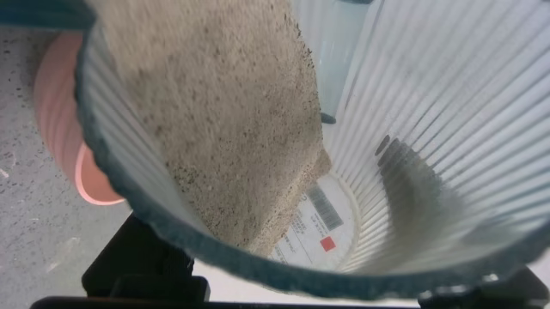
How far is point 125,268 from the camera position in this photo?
0.074m

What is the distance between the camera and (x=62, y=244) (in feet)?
1.086

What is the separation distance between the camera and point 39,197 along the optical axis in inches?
9.50

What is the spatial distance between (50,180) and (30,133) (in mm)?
67

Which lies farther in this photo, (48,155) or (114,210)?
(114,210)

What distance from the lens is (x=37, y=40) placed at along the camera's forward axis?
0.508 feet

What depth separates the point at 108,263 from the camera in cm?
7.4

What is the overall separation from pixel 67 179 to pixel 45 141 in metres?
0.133

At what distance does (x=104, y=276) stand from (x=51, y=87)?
112 mm

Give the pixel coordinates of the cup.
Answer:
(447,129)

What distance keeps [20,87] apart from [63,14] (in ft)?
0.428

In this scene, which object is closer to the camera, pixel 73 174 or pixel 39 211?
pixel 73 174

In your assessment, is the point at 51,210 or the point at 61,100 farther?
the point at 51,210

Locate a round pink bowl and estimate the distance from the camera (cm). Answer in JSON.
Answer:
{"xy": [59, 112], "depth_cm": 13.3}

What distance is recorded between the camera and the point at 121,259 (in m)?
0.075

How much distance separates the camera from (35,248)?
0.289 m

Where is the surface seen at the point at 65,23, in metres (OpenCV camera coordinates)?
(-0.056, -0.036, 0.075)

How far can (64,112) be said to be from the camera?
13.1 cm

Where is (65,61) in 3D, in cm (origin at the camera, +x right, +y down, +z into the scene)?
(-10.1, -4.7, 13.4)
